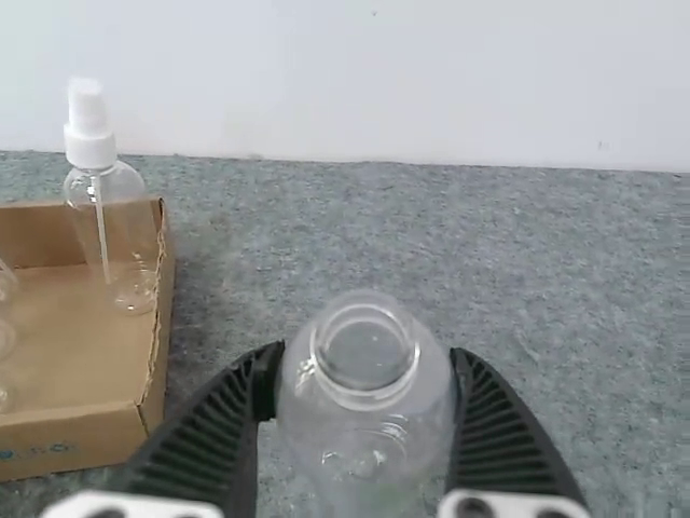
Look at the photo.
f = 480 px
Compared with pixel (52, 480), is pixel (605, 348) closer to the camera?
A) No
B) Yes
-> A
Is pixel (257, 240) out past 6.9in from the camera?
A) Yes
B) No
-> A
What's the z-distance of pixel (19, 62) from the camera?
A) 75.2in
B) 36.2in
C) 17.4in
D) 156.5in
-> C
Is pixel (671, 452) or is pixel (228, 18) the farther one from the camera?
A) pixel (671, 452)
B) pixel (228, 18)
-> B
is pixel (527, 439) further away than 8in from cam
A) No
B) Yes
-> A
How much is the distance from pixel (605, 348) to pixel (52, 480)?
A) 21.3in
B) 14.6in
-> B
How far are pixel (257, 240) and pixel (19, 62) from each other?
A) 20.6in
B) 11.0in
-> B
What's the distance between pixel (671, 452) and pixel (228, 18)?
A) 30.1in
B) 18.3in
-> B
